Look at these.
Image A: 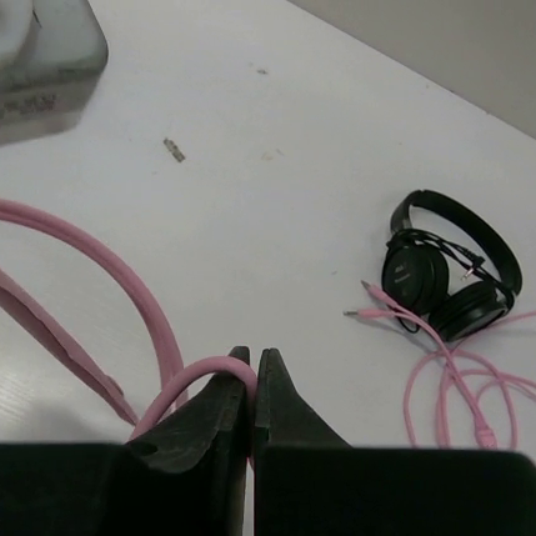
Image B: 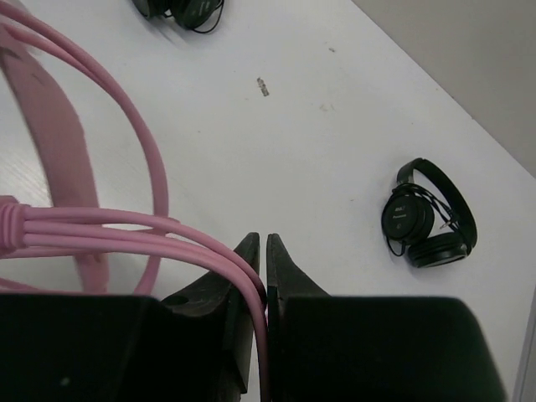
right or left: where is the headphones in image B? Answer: right
